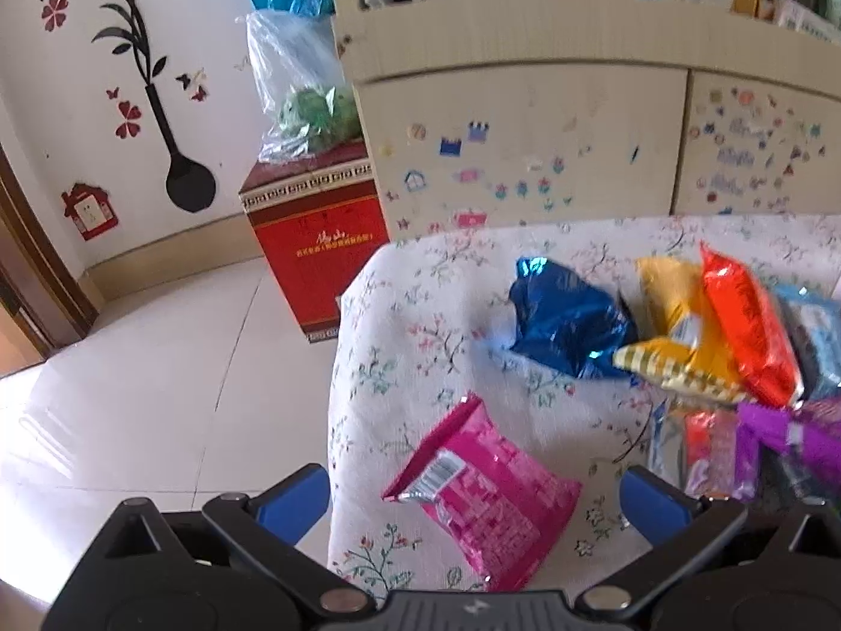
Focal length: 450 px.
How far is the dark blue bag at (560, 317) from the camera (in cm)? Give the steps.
Physical size ≈ 7.2 cm
Edge pixels: (513, 306), (638, 336)
Size in the image = sqrt((638 - 513)^2 + (336 - 306)^2) = 129 px
Depth = focal length * physical size / size in the image = 450 * 7.2 / 129 = 25.1 cm
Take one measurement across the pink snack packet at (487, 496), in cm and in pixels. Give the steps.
Physical size ≈ 8.1 cm
Edge pixels: (422, 440), (550, 551)
Size in the image = sqrt((550 - 422)^2 + (551 - 440)^2) = 169 px
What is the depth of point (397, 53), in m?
0.27
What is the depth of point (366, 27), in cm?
24.7
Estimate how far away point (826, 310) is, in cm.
22.0
